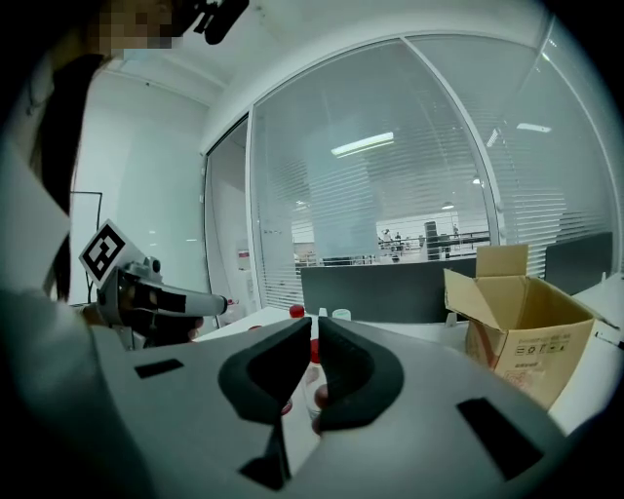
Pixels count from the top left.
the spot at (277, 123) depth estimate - 33 inches.
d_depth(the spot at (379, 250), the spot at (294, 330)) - 21 inches.
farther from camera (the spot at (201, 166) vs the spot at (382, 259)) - The spot at (201, 166).
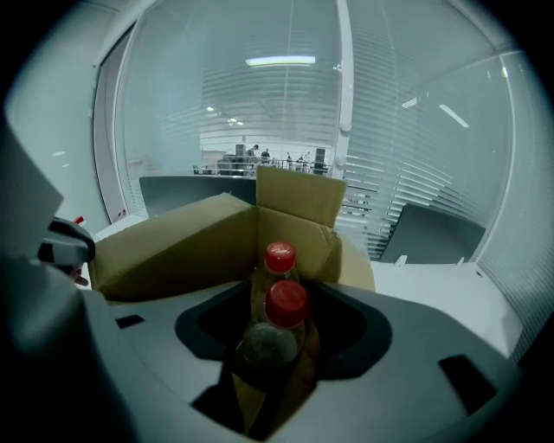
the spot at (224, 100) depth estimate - 13 inches.
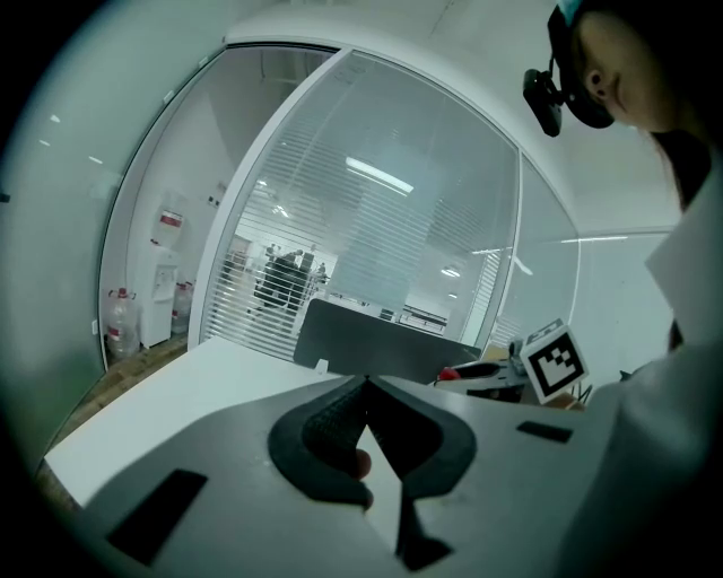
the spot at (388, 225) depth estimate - 25 inches.
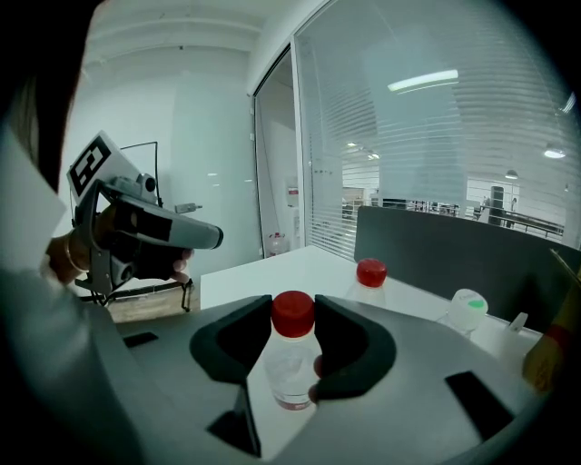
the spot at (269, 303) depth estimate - 4 inches.
